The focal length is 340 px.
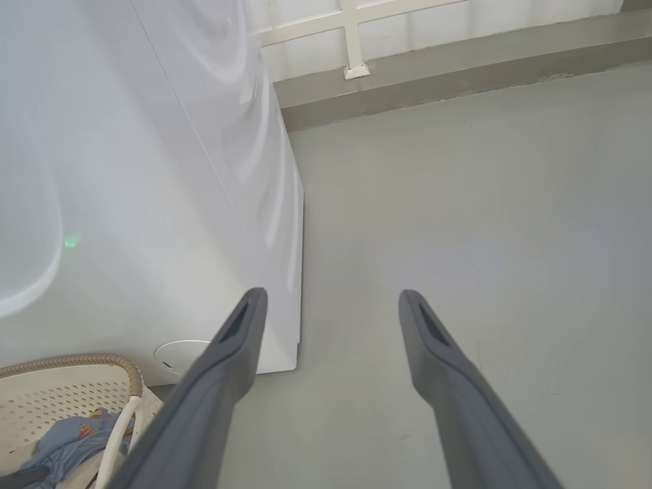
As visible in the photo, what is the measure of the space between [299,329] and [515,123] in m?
0.677

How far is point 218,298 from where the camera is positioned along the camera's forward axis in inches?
12.34

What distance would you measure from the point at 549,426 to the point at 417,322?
0.369 metres

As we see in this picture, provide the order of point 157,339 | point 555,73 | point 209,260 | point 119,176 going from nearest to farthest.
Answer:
1. point 119,176
2. point 209,260
3. point 157,339
4. point 555,73

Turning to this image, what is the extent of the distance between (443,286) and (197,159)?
0.386 m

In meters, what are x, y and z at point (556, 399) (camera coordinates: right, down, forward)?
(0.249, 0.167, 0.362)

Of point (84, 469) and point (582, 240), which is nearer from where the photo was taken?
point (84, 469)

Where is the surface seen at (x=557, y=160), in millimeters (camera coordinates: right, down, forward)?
(440, -160, 639)

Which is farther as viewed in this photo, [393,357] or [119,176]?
[393,357]

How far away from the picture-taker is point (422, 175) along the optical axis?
2.288 feet

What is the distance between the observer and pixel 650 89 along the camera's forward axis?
2.443 feet

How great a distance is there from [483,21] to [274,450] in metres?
1.187

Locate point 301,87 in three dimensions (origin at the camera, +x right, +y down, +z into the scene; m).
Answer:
(-0.070, -0.454, 0.973)

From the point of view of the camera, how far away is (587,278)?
45.3 cm

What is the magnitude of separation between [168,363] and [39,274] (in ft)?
0.569

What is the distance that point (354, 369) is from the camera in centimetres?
43.5

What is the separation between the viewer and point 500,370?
0.395 m

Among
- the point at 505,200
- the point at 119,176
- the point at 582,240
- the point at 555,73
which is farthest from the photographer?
the point at 555,73

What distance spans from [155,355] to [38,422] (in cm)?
22.2

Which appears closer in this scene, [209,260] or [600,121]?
[209,260]

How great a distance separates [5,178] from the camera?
0.234 m

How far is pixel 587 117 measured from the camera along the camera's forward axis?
2.367 ft

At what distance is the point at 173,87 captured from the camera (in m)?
0.219
